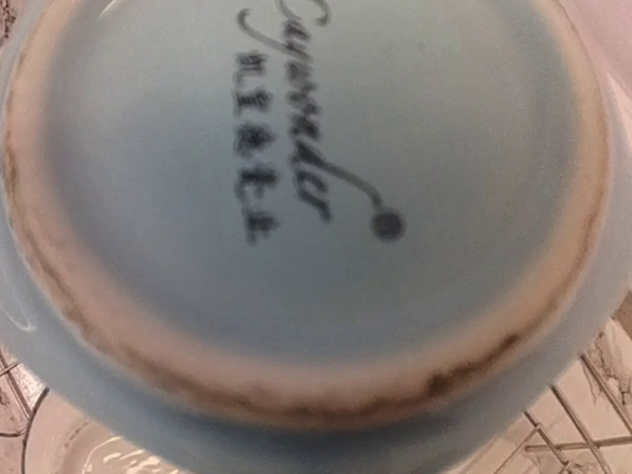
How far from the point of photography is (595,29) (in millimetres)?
326

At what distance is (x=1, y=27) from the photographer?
0.864 ft

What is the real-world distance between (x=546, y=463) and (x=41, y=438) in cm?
27.6

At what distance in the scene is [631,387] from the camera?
0.220m

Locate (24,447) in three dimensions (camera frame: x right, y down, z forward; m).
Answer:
(-0.154, 0.113, 0.172)

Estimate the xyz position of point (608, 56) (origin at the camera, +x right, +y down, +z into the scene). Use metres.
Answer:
(0.288, -0.173, 0.326)

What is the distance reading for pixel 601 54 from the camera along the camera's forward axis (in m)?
0.331

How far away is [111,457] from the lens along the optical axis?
0.179 meters

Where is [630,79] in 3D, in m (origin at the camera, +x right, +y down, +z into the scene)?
(0.302, -0.148, 0.315)

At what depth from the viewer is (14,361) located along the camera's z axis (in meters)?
0.187

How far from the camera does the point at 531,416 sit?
0.209 m

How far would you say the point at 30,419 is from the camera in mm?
178

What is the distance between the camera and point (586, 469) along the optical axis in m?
0.200
